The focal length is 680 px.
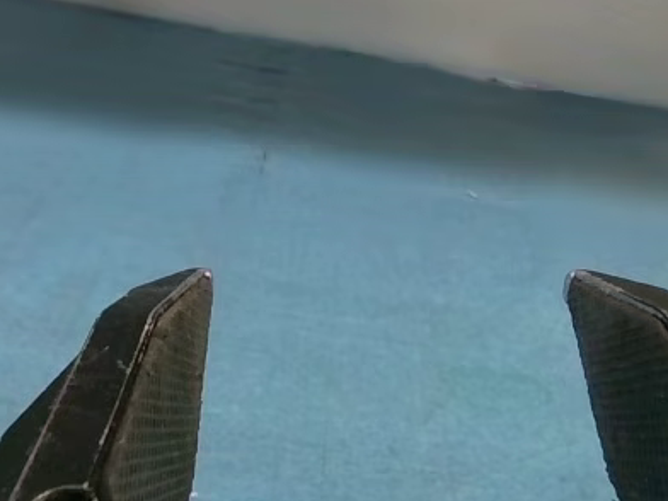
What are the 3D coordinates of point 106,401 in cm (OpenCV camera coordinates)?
(-2.3, 1.5, 6.8)

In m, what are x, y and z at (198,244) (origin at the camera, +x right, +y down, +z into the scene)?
(-0.060, -0.003, 0.295)

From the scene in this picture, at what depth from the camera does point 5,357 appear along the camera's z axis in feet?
0.739

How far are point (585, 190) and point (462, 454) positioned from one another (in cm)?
23.1

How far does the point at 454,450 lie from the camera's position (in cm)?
22.6

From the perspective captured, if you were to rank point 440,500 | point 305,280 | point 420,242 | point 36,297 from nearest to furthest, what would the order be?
point 440,500 < point 36,297 < point 305,280 < point 420,242

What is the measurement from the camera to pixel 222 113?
40.8 centimetres

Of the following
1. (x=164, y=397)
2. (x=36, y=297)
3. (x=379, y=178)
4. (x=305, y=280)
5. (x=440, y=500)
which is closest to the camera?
(x=164, y=397)

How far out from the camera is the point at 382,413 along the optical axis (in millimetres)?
234

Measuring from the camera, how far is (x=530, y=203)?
37.8 cm

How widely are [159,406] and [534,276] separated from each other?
0.266 m

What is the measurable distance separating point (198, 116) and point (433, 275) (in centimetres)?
18.0

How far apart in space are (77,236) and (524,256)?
0.681ft

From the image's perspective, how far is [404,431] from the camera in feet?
0.753

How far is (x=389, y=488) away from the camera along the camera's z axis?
21.1cm

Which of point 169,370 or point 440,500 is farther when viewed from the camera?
point 440,500

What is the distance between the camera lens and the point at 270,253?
0.299 meters

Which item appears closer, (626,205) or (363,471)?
(363,471)

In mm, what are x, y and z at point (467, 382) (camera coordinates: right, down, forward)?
(49, 49, 253)

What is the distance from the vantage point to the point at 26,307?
0.807 ft

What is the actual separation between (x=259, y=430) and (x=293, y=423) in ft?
0.038

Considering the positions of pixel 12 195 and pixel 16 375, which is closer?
pixel 16 375
